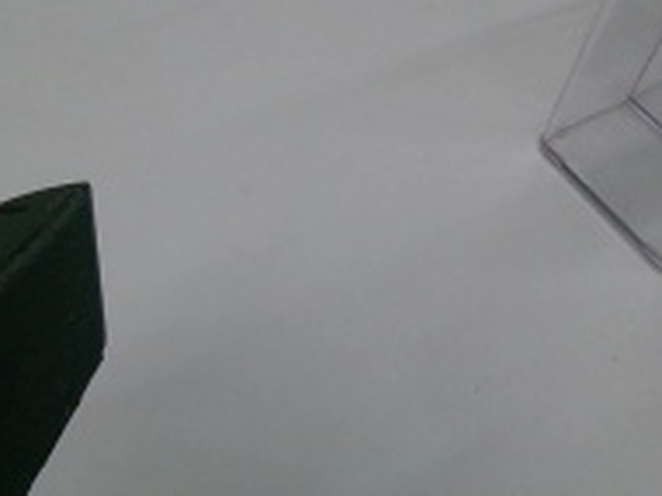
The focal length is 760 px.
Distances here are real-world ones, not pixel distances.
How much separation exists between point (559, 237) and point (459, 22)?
9.3cm

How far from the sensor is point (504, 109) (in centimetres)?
23.6

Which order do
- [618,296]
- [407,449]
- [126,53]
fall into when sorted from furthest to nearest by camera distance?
[126,53]
[618,296]
[407,449]

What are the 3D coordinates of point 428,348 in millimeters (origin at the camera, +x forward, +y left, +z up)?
(184, -24, -24)

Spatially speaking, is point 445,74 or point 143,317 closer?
point 143,317

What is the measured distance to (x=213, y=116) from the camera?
220mm

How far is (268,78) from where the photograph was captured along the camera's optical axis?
23.2 centimetres

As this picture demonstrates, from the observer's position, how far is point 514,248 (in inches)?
8.06

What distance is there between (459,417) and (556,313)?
41mm

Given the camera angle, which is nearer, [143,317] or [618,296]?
[143,317]

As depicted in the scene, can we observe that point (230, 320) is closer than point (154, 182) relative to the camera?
Yes

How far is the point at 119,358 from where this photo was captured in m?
0.172

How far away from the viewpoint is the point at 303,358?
178mm

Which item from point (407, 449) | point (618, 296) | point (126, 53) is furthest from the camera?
point (126, 53)

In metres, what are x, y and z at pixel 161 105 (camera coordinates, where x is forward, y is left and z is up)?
(0.220, 0.049, 0.042)

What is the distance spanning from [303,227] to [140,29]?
91mm

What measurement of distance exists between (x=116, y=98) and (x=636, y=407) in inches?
6.43

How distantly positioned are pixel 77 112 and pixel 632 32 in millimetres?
151

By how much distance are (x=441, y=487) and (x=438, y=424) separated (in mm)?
14

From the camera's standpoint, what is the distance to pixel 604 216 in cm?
21.4

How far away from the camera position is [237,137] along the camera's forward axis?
0.709ft

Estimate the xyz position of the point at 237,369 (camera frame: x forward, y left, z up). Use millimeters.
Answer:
(174, 21, -28)

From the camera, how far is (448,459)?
0.168 m
